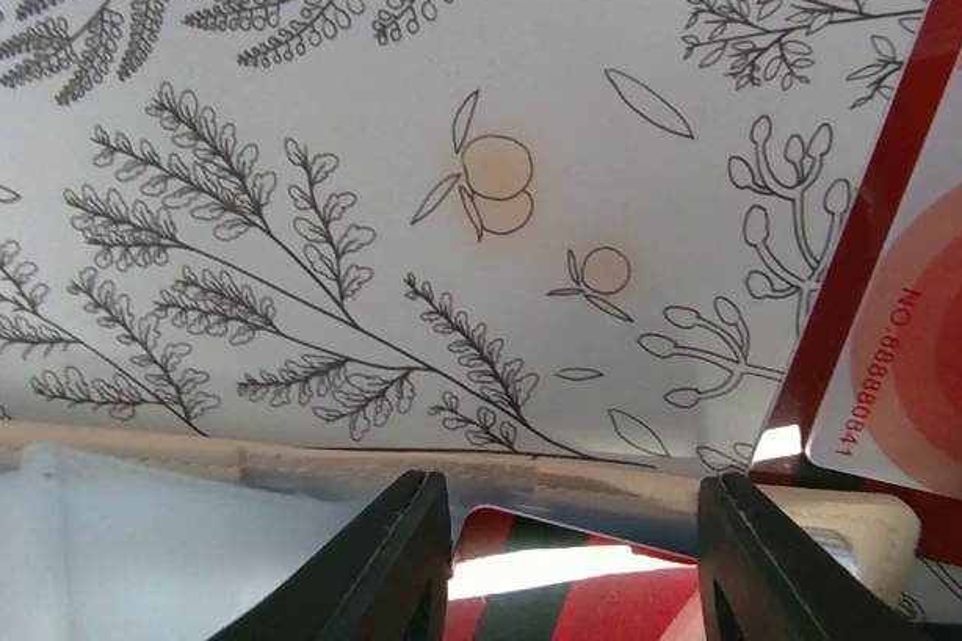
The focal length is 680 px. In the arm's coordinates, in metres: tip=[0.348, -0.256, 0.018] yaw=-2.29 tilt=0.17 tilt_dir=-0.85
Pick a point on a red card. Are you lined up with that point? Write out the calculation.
Red card: pixel (572, 597)
Where the gripper would land: (577, 484)
Error right in the image: about 0.000 m
Error up in the image: about -0.018 m
Image right, in the arm's axes = (cos(yaw), sin(yaw)) = (cos(-2.29), sin(-2.29)) = (-0.659, -0.752)
Image up, in the arm's axes = (-sin(yaw), cos(yaw)) = (0.752, -0.659)
Move = error right * image right + error up * image up = 0.000 * (-0.659, -0.752) + (-0.018) * (0.752, -0.659) = (-0.014, 0.012) m
Goal = tip + move = (0.348, -0.256) + (-0.014, 0.012) = (0.334, -0.244) m
Distance to move = sqrt((-0.014)^2 + 0.012^2) = 0.018 m
Lined up (within 0.02 m)? 0.018 < 0.02, so yes
